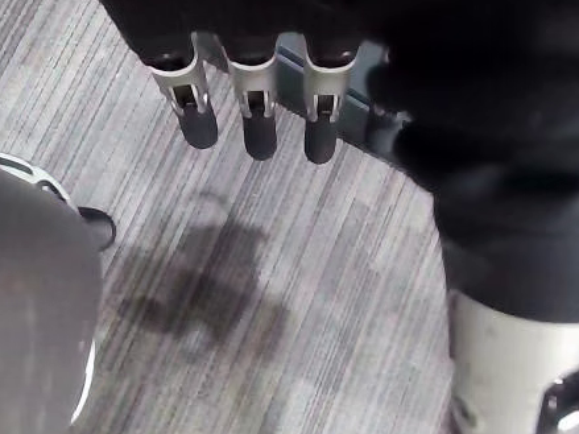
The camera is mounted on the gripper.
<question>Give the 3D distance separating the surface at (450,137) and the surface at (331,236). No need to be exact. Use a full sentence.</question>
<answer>Measured point to point, the surface at (450,137) and the surface at (331,236) are 0.54 meters apart.</answer>
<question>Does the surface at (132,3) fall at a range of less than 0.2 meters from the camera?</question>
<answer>yes</answer>
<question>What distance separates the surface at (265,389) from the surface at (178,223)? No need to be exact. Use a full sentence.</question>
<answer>From the surface at (265,389) to the surface at (178,223) it is 0.27 meters.</answer>
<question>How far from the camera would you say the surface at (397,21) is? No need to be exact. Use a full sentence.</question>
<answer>In camera coordinates, the surface at (397,21) has a depth of 0.06 meters.</answer>
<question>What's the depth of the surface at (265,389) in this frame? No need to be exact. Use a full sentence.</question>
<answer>In camera coordinates, the surface at (265,389) has a depth of 0.57 meters.</answer>
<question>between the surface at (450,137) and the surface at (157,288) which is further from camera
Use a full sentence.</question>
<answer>Of the surface at (450,137) and the surface at (157,288), the camera is farther from the surface at (157,288).</answer>
